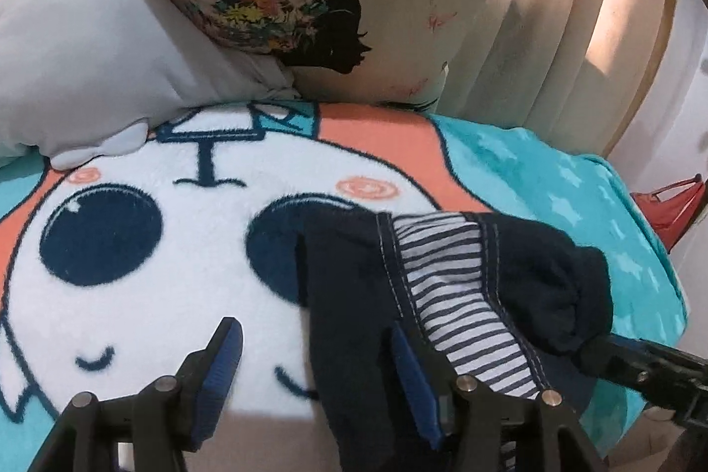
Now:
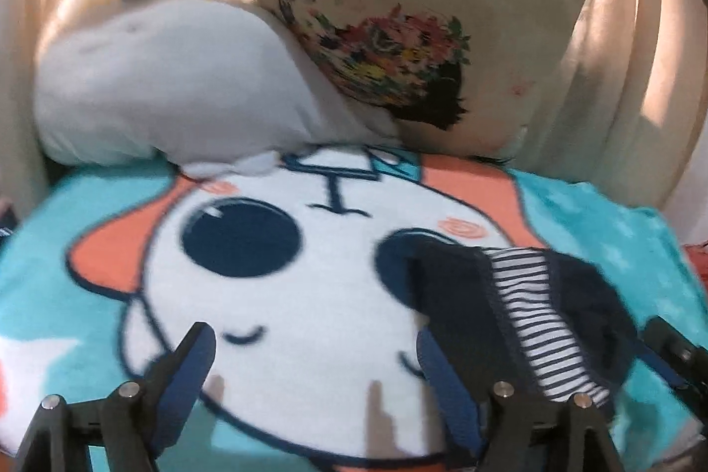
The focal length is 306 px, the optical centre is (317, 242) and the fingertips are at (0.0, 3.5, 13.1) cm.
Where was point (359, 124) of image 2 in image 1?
[243, 77]
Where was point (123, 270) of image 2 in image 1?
out of view
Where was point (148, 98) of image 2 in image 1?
[5, 90]
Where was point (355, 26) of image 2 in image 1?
out of view
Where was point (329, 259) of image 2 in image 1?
[194, 248]
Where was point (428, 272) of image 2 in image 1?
[309, 256]
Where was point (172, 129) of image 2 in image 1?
[32, 120]
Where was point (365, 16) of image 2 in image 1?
out of view
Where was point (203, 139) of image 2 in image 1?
[63, 124]
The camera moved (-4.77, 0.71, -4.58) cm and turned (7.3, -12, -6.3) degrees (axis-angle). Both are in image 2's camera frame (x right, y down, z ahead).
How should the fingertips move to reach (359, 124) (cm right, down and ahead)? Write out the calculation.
Match in image 1: (243, 77)
Lens distortion: too large to triangulate
Depth by eye ≈ 33.3 cm
Right of the camera ≈ 4.9 cm
Down from the camera ≈ -13.6 cm
Offset = (right, down, depth) − fingertips = (4.9, -13.6, 33.3) − (0.0, 3.5, 13.1) = (4.9, -17.1, 20.2) cm
Between the fingers? no
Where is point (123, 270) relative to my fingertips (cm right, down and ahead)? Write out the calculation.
Match in image 1: out of view, so can't triangulate
Depth by eye ≈ 20.0 cm
Right of the camera ≈ -14.9 cm
Down from the camera ≈ 2.2 cm
Offset = (right, down, depth) − fingertips = (-14.9, 2.2, 20.0) − (0.0, 3.5, 13.1) = (-14.9, -1.3, 6.9) cm
Between the fingers? no
